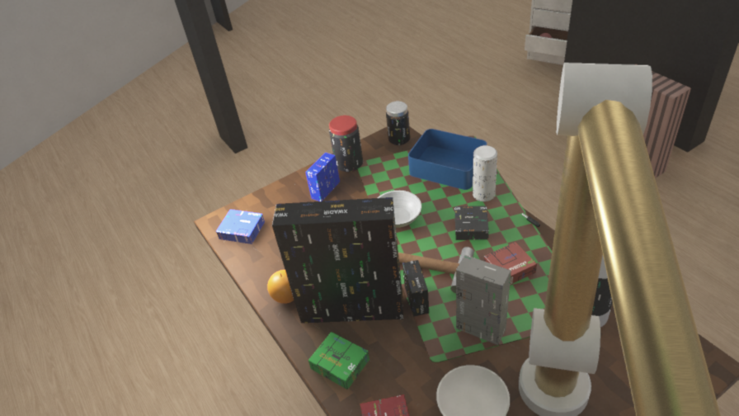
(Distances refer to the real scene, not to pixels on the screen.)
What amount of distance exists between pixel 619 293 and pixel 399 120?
1032mm

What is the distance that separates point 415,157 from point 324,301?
1.732 ft

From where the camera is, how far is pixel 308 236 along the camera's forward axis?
1.06 metres

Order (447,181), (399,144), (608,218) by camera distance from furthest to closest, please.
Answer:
(399,144), (447,181), (608,218)

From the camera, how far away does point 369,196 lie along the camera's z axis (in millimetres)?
1493

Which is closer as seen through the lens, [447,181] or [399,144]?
[447,181]

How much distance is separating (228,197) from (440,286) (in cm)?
155.9

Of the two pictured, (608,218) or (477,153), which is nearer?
(608,218)

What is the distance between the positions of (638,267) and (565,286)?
0.906 feet

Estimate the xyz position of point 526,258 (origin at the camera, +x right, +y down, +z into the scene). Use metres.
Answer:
(0.330, 0.106, 1.257)

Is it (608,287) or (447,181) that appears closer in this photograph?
(608,287)

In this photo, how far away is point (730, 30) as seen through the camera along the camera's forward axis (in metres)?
2.15

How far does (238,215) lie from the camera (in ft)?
4.76

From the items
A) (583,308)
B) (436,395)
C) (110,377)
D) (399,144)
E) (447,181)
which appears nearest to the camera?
(583,308)

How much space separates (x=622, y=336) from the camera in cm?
59.9

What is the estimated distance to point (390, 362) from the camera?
3.754ft

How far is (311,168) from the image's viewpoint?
1461mm

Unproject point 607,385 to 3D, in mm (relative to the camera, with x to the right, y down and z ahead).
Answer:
(424, 315, 1066)

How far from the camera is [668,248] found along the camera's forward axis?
24.19 inches

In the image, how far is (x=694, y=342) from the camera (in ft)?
1.85

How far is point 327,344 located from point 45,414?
1286mm

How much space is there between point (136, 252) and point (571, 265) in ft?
6.53

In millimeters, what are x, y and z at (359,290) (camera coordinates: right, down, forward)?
(-20, 160, 1156)
